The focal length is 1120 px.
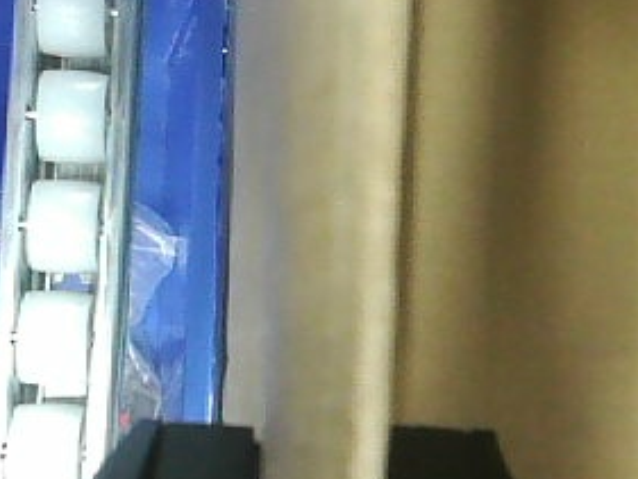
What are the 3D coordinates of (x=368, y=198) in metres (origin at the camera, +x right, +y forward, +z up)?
(0.004, 0.090, 0.003)

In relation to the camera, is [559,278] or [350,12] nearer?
[350,12]

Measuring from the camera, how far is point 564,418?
326mm

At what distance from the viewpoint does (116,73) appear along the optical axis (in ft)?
1.238

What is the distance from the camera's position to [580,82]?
0.342 meters

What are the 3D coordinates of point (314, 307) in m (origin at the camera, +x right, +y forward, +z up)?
(0.000, 0.090, -0.005)

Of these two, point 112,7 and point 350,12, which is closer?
point 350,12

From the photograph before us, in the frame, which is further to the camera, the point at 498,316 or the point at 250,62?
the point at 498,316

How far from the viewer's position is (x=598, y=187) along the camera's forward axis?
33.8cm

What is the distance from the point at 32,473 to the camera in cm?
34.8

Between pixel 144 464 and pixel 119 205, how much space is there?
0.272 metres

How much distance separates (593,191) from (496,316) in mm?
48

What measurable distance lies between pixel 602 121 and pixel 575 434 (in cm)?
9.4

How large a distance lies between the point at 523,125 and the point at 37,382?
0.575ft

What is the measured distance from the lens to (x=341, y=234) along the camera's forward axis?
9.0 cm

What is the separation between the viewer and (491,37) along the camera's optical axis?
342mm

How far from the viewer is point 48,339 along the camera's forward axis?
1.198 feet

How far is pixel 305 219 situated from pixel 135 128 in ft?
0.968

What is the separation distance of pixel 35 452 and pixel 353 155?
28.7 cm

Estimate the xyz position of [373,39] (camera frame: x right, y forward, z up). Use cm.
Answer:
(0.4, 9.1, 1.6)

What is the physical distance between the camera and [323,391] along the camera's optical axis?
91 mm
